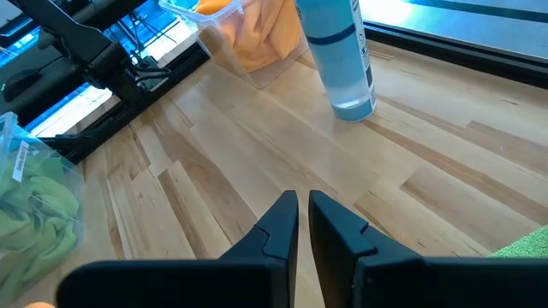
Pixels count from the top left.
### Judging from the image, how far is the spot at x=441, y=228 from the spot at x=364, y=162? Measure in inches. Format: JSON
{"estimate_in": 4.1}

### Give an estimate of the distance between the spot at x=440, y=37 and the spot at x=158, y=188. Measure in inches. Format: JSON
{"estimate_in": 18.5}

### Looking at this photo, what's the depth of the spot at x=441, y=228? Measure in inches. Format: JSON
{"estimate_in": 10.1}

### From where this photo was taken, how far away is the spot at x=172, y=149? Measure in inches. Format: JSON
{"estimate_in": 19.3}

